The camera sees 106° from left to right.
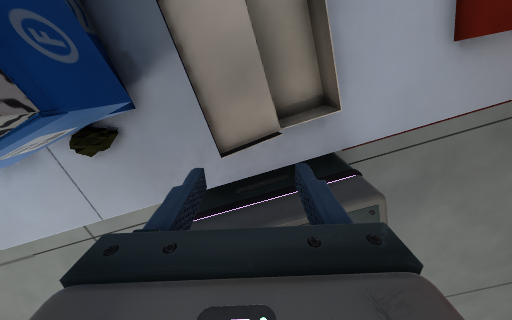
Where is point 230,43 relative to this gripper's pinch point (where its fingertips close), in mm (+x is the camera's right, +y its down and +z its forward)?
(-29, -167, 90)

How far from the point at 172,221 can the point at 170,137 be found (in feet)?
1.052

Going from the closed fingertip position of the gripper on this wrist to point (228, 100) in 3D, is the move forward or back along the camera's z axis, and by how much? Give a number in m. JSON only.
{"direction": "forward", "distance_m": 0.110}

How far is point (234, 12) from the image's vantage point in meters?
0.245

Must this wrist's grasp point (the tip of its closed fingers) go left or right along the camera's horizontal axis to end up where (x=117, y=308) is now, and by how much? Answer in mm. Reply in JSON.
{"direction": "left", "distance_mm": 31}

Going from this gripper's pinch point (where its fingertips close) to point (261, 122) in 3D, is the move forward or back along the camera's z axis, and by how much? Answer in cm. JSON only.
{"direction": "forward", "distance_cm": 13.3}

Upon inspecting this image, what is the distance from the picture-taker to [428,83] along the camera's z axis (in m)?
0.358

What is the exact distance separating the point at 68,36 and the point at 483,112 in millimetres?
883

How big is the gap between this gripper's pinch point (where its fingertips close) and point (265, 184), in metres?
0.320

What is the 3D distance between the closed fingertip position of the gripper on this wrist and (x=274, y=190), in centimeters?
28.3

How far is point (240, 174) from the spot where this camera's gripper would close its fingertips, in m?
0.257

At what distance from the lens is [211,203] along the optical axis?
47.8cm

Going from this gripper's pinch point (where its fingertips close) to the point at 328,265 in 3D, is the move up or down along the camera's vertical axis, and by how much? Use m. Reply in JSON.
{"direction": "down", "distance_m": 0.019}

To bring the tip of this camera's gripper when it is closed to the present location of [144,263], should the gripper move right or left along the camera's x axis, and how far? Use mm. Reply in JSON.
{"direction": "left", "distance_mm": 31}

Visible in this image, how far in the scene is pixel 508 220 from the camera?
0.678 m

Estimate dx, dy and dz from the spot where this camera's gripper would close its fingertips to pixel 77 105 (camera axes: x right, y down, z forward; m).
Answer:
(-0.152, -0.061, 0.006)

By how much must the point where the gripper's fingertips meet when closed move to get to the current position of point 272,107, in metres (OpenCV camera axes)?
(0.030, -0.093, 0.130)

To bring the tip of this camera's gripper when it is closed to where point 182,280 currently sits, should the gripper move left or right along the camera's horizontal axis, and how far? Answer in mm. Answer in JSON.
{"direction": "left", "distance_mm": 17}

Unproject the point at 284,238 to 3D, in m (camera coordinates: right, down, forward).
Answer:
(0.010, 0.028, 0.069)

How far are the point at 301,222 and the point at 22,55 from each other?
377 mm
